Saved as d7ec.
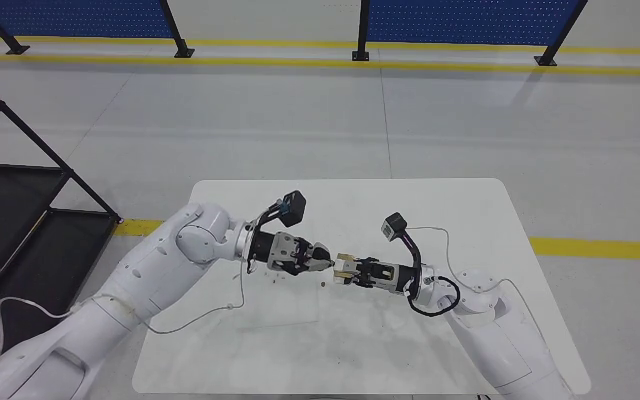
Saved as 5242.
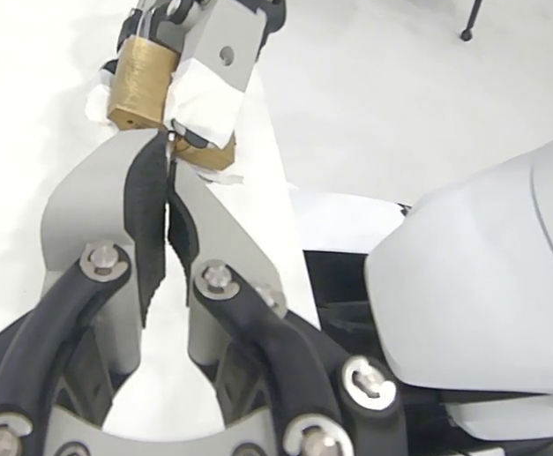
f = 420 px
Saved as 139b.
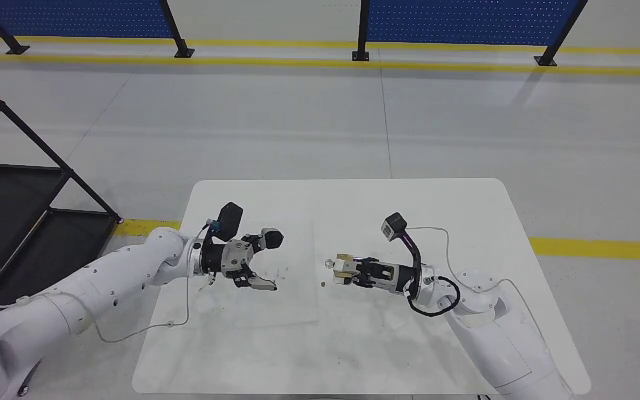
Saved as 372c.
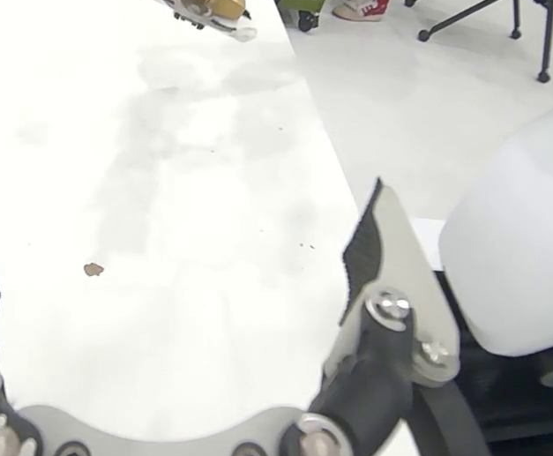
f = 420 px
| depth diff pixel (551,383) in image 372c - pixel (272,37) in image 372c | -13 centimeters. |
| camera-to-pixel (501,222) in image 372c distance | 41 centimeters. |
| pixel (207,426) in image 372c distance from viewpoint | 27 centimeters. |
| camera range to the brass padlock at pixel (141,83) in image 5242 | 12 centimeters. |
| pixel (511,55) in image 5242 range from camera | 274 centimeters. |
